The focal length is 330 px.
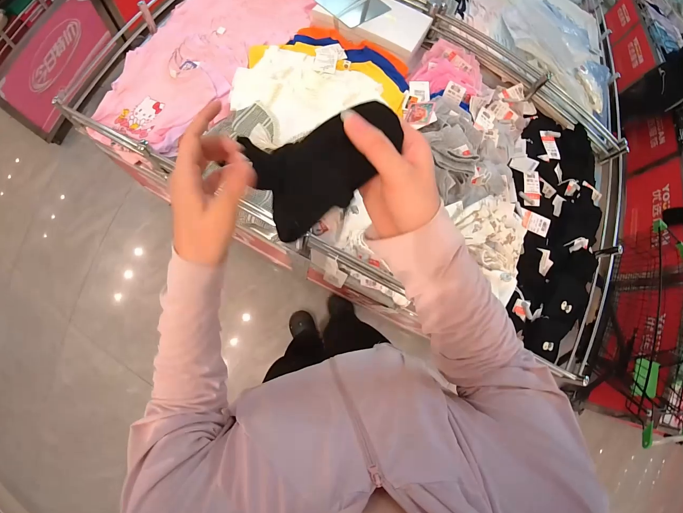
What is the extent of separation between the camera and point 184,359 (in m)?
0.287

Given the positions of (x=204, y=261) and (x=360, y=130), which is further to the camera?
(x=204, y=261)

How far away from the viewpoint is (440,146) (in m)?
0.658

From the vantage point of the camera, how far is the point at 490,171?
2.324 ft

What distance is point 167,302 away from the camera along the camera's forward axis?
0.271 metres

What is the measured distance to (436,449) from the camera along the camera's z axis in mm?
230

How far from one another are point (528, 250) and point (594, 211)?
13.06 inches

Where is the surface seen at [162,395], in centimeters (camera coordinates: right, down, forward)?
(-19.2, 15.4, 29.4)

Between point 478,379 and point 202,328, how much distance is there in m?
0.285

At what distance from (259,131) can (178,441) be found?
24.05 inches

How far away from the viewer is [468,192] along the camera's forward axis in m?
0.698

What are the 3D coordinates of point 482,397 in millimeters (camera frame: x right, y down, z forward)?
(149, 149, 300)

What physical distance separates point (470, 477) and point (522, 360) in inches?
6.31

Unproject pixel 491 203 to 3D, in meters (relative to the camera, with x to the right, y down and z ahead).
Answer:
(0.345, -0.118, 0.688)

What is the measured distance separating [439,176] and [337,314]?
0.867 m

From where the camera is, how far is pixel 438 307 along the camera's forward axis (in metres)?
0.286

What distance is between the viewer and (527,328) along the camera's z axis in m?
0.695

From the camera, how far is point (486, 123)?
0.748m

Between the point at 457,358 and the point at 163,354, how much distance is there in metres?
0.302
